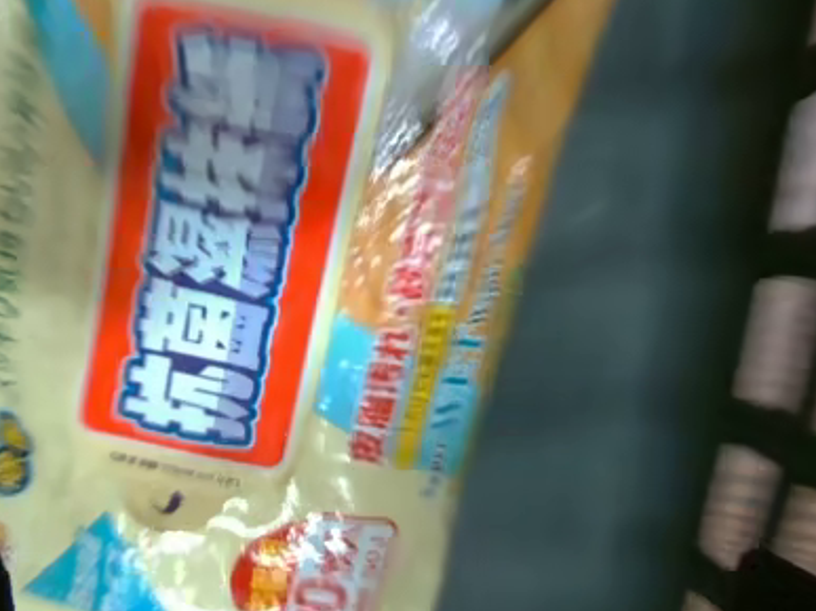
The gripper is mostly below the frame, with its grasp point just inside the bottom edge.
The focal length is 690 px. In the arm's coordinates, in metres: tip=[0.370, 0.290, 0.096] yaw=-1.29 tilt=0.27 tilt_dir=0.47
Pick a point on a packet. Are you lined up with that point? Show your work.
Packet: pixel (235, 249)
Spot straight below the gripper: (364, 453)
Gap right in the picture ~ -0.026 m
Gap up in the picture ~ 0.044 m
Picture right, in the arm's axes = (cos(yaw), sin(yaw)) = (cos(-1.29), sin(-1.29)) = (0.277, -0.961)
Picture up, in the arm's axes = (-sin(yaw), cos(yaw)) = (0.961, 0.277)
Move = gap right * picture right + gap up * picture up = -0.026 * (0.277, -0.961) + 0.044 * (0.961, 0.277) = (0.035, 0.037) m
Goal = tip + move = (0.370, 0.290) + (0.035, 0.037) = (0.405, 0.327) m
Distance to move = sqrt(0.035**2 + 0.037**2) = 0.051 m
Lined up (within 0.02 m)? 0.051 >= 0.02, so no
